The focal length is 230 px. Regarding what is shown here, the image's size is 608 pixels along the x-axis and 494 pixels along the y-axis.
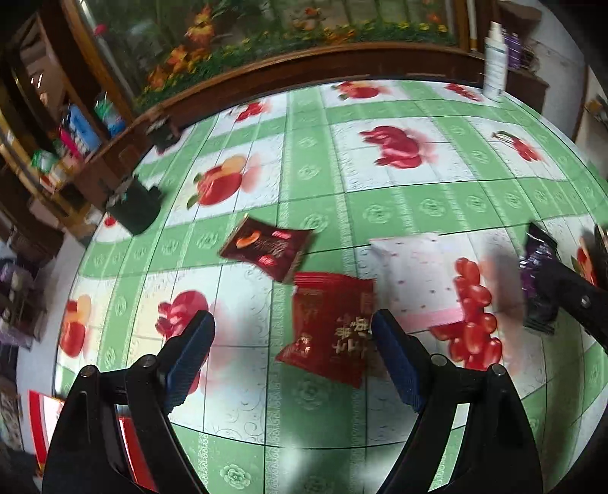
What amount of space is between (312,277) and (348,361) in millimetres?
60

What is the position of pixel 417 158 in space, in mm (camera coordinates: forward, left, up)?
(205, -130, 94)

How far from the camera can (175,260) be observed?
21.0 centimetres

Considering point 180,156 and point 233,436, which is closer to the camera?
point 233,436

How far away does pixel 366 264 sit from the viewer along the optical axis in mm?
159

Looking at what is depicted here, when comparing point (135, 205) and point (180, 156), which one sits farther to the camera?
point (180, 156)

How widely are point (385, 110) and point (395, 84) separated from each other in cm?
12.5

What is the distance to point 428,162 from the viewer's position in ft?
0.653

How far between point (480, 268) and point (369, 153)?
15.9 centimetres

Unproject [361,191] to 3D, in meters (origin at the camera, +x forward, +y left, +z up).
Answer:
(0.197, -0.061, 0.051)

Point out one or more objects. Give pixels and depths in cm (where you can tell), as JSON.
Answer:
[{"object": "dark box", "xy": [135, 207], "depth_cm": 23.3}, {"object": "red snack packet", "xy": [328, 326], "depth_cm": 12.6}, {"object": "dark brown packet", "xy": [265, 249], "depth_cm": 17.3}, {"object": "white-pink packet", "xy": [416, 277], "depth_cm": 12.5}, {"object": "wooden shelf", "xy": [95, 171]}]

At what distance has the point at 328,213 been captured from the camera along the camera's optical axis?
0.632 ft

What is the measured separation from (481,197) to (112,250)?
1.446 ft

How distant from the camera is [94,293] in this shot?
224 mm

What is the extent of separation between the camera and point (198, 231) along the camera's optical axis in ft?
0.733

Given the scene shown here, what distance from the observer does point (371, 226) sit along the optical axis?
175 millimetres

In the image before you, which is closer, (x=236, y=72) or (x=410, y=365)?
(x=410, y=365)

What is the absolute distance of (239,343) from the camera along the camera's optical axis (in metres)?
0.150
